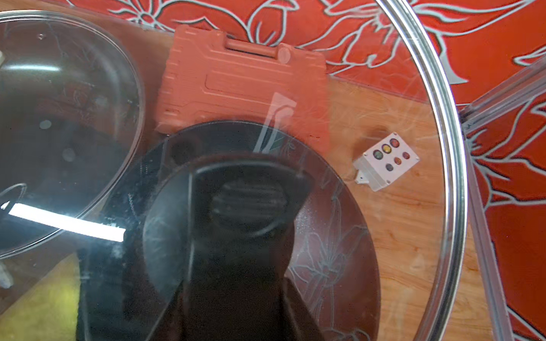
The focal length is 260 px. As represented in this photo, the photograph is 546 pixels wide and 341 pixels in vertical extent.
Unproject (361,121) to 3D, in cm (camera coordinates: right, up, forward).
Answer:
(16.2, 9.0, 50.9)

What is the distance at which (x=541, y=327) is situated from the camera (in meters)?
0.46

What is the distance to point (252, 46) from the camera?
0.43 meters

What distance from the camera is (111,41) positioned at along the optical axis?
32.0cm

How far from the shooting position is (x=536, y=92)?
1.668ft

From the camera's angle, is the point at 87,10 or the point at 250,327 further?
the point at 87,10

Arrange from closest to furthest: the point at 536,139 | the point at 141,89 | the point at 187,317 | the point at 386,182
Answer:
the point at 187,317 → the point at 141,89 → the point at 386,182 → the point at 536,139

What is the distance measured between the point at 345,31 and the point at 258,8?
16.1 cm

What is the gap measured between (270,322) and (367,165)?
1.293ft

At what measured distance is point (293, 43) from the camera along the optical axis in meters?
0.49

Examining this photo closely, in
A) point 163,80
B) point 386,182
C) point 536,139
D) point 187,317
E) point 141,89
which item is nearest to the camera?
point 187,317

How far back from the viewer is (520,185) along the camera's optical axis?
1.693ft

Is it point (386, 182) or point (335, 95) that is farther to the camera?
point (335, 95)

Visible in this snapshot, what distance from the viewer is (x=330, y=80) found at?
529 mm

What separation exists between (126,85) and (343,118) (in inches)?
14.77

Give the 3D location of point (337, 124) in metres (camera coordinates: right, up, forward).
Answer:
(0.114, 0.082, 0.491)

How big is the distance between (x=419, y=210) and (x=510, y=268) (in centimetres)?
18.2

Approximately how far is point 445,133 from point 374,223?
0.896 feet

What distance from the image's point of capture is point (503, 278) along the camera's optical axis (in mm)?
516

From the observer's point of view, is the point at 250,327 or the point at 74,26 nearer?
the point at 250,327

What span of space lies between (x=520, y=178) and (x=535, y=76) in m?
0.16

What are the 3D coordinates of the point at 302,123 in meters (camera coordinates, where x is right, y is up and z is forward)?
(0.042, 0.070, 0.402)

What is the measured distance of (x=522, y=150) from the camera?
0.52 meters
